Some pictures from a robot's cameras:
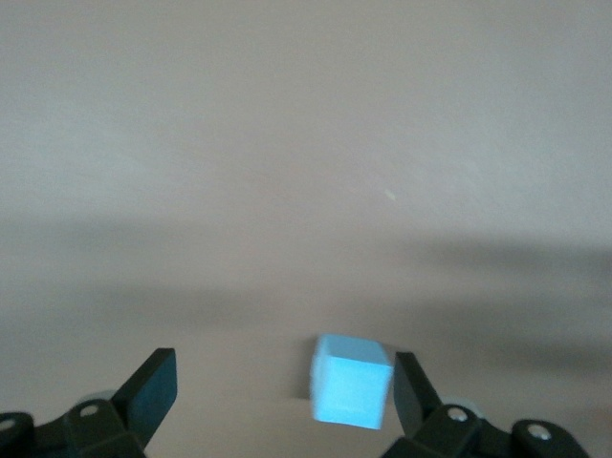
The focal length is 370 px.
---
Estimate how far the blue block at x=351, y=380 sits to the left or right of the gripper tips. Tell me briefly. From here, 1.9 inches right.
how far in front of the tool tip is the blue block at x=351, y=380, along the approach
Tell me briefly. Something like 6.1 inches.
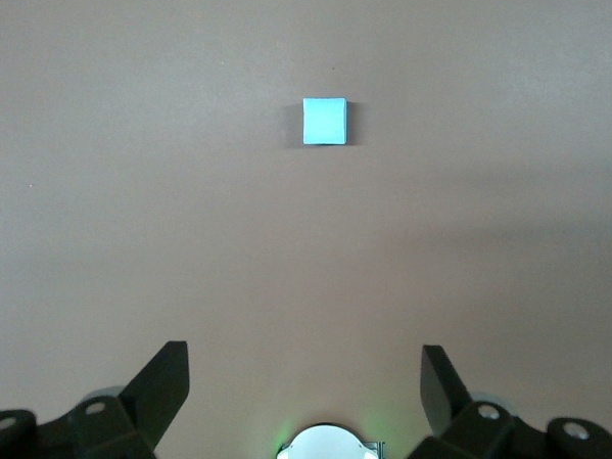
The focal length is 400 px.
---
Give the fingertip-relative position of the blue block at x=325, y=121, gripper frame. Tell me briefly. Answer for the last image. Looks like 0.1 inches right, 6.4 inches up and 15.7 inches forward.
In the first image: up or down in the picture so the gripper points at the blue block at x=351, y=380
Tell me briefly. Down, toward the blue block at x=351, y=380.
